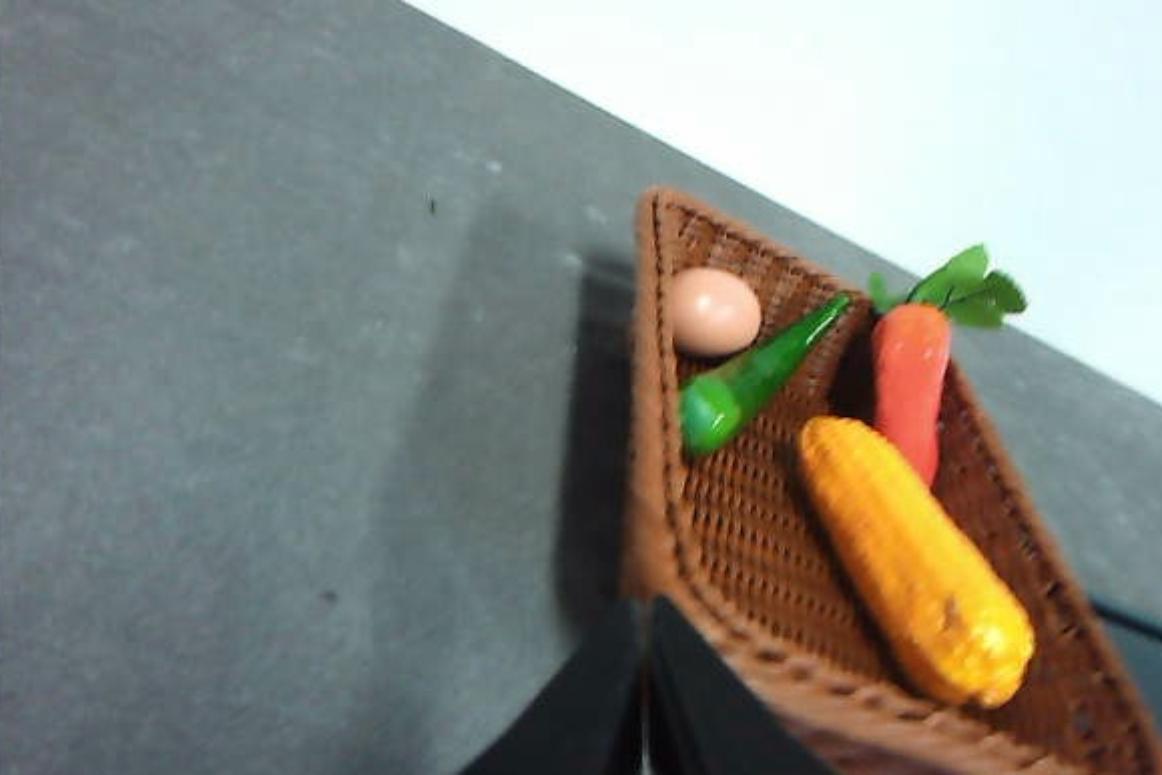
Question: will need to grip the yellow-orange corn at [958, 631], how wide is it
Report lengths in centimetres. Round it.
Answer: I'd put it at 4cm.

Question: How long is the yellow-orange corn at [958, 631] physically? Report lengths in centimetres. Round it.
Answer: I'd put the yellow-orange corn at [958, 631] at 14cm.

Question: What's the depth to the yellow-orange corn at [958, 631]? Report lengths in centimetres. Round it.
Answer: That's 32cm.

